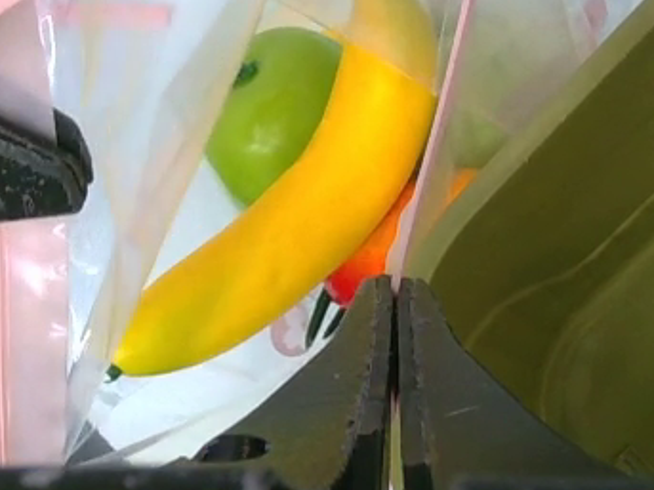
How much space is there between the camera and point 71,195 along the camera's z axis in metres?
0.16

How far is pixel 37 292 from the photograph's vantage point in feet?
0.56

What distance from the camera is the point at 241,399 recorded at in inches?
16.14

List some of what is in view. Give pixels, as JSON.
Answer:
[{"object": "yellow banana", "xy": [292, 224]}, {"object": "green apple", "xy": [267, 109]}]

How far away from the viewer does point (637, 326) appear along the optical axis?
0.31m

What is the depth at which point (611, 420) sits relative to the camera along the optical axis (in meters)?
0.30

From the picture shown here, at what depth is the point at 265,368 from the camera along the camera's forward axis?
0.41 m

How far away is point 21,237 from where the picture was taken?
0.16 metres
